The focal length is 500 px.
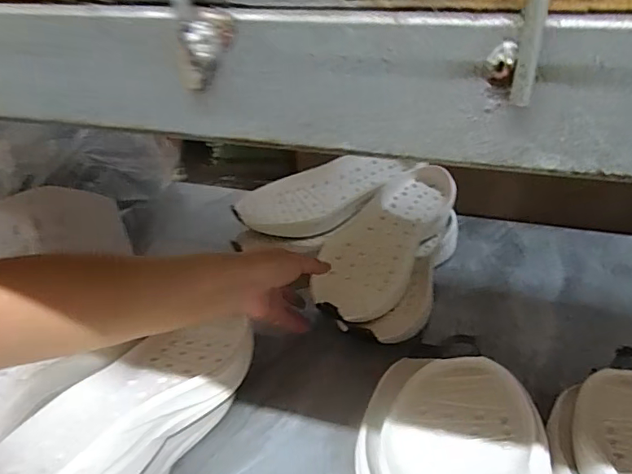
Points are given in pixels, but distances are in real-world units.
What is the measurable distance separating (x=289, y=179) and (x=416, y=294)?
0.935 ft

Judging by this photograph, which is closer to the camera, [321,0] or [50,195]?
[321,0]

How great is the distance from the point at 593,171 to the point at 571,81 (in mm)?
19

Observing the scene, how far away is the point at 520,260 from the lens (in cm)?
69.5

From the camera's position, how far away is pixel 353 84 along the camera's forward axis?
0.100 m

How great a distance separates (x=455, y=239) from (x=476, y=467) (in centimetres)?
43.3

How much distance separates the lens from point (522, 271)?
671 mm

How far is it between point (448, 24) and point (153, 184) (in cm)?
80.3

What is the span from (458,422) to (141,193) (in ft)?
2.060

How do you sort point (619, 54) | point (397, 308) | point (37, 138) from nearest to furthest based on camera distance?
point (619, 54) < point (397, 308) < point (37, 138)

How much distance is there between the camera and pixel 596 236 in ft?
2.432

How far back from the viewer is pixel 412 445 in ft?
1.138

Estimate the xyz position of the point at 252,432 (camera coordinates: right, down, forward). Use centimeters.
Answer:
(-5.9, 18.2, 46.1)

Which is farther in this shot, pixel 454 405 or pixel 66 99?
pixel 454 405

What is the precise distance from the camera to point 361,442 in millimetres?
405

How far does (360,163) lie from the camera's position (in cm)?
76.4

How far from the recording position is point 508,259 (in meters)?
0.699

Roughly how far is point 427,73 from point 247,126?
4.1cm

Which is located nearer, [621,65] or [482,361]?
[621,65]

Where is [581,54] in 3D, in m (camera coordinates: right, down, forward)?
(0.046, -0.032, 0.086)

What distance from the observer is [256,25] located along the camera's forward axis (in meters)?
0.100

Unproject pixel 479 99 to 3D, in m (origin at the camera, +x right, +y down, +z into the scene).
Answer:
(0.031, -0.026, 0.095)

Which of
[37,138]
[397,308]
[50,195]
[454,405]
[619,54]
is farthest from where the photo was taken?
[37,138]
